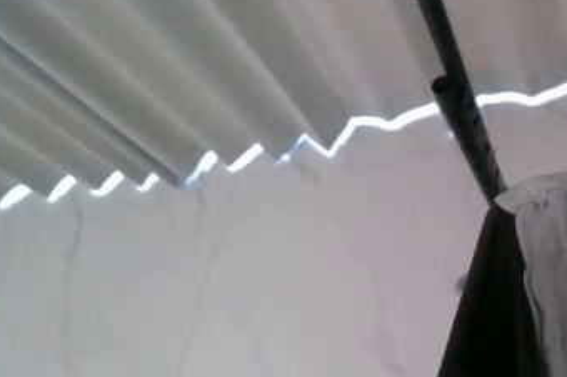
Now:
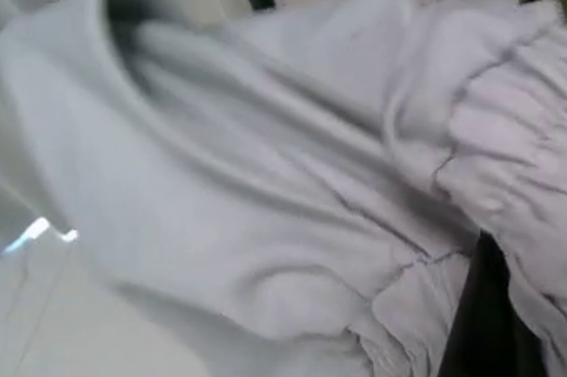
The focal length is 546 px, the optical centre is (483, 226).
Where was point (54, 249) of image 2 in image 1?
[224, 179]
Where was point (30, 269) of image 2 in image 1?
[205, 198]
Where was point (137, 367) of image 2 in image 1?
[298, 291]
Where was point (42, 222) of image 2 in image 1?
[211, 156]
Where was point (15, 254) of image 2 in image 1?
[194, 185]
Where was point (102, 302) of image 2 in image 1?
[265, 230]
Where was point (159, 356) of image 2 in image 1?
[316, 281]
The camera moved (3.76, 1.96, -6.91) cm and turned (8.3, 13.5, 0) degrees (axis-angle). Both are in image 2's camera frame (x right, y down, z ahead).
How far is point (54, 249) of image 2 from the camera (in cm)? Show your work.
In image 1: (224, 179)
Lens distortion: too large to triangulate
Estimated depth ≈ 147.3 cm
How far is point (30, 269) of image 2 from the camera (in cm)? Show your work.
In image 1: (205, 198)
Lens distortion: too large to triangulate
Estimated depth ≈ 143.3 cm
